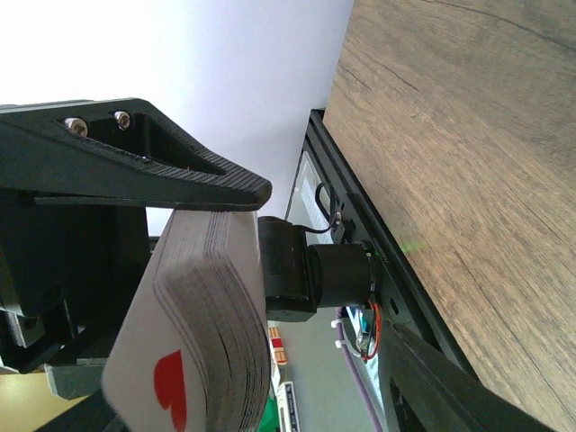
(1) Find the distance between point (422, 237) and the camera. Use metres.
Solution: 0.289 m
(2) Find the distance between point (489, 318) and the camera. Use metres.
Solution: 0.222 m
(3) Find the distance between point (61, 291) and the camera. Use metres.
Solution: 0.131 m
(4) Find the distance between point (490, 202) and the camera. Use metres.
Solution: 0.223 m
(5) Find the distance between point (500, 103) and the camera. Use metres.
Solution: 0.215 m
